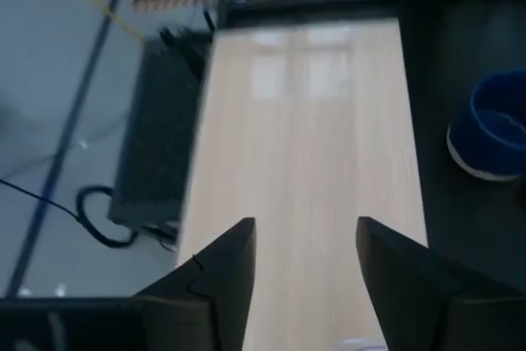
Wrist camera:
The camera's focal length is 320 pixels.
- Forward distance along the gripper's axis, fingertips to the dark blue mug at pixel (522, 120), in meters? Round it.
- Around 0.29 meters.
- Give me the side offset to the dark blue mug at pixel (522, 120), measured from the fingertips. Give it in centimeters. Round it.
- Right 29 centimeters.
